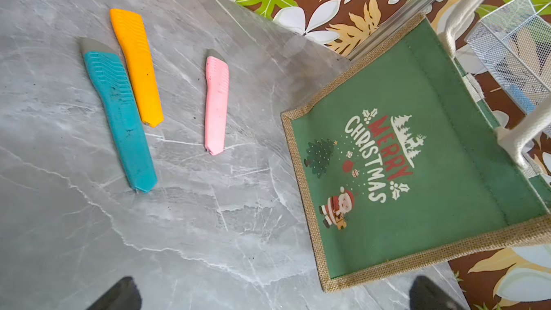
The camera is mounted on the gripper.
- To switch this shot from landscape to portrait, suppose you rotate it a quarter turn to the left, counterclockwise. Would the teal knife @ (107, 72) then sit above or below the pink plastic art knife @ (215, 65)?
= below
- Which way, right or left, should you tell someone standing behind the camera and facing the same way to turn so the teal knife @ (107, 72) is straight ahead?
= left
